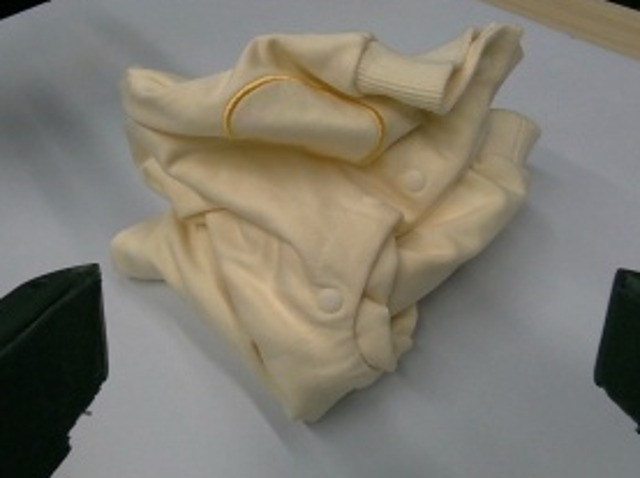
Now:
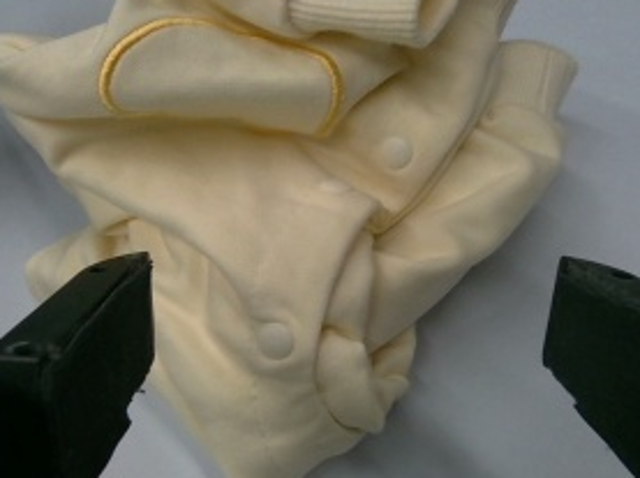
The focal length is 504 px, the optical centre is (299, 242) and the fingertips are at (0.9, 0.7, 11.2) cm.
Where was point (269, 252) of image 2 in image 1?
[329, 240]
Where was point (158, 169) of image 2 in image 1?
[246, 176]
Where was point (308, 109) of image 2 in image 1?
[359, 145]
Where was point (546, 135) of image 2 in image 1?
[516, 177]
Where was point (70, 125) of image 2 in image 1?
[185, 139]
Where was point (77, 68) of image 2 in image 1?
[208, 103]
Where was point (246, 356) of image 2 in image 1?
[306, 311]
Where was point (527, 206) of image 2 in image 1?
[500, 227]
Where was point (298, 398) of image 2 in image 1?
[340, 342]
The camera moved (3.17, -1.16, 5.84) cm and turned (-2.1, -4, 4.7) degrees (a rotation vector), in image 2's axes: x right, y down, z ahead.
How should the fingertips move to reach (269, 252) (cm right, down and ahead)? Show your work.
Same point in image 1: (329, 240)
Lens distortion: small
Corrected for the turn = (329, 240) rotated by (2.1, 4, -4.7) degrees = (363, 218)
Shift in x = 363 − 269 = 94 px
Pixels from centre = 363 − 299 = 64 px
Depth = (focal length × move right − pixels from centre × move ahead) ÷ shift = (504 × 3.17 − 64 × 5.84) ÷ 94 = (1597.68 − 373.76) ÷ 94 = 1223.92 ÷ 94 = 13.0 cm
Right of the camera = (x − centre x) × depth ÷ focal length = (269 − 299) × 13.0 ÷ 504 = -0.8 cm
Down from the camera = (y − centre y) × depth ÷ focal length = (252 − 242) × 13.0 ÷ 504 = 0.3 cm
Offset = (right, down, depth) − fingertips = (-0.8, 0.3, 13.0) − (0.9, 0.7, 11.2) = (-1.7, -0.4, 1.8) cm
Between the fingers? no
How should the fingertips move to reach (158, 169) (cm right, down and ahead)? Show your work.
Same point in image 1: (246, 176)
Lens distortion: small
Corrected for the turn = (246, 176) rotated by (2.1, 4, -4.7) degrees = (275, 161)
Shift in x = 275 − 158 = 117 px
Pixels from centre = 275 − 299 = -24 px
Depth = (focal length × move right − pixels from centre × move ahead) ÷ shift = (504 × 3.17 − (-24) × 5.84) ÷ 117 = (1597.68 − (-140.16)) ÷ 117 = 1737.84 ÷ 117 = 14.9 cm
Right of the camera = (x − centre x) × depth ÷ focal length = (158 − 299) × 14.9 ÷ 504 = -4.2 cm
Down from the camera = (y − centre y) × depth ÷ focal length = (169 − 242) × 14.9 ÷ 504 = -2.2 cm
Offset = (right, down, depth) − fingertips = (-4.2, -2.2, 14.9) − (0.9, 0.7, 11.2) = (-5.1, -2.9, 3.7) cm
Between the fingers? no
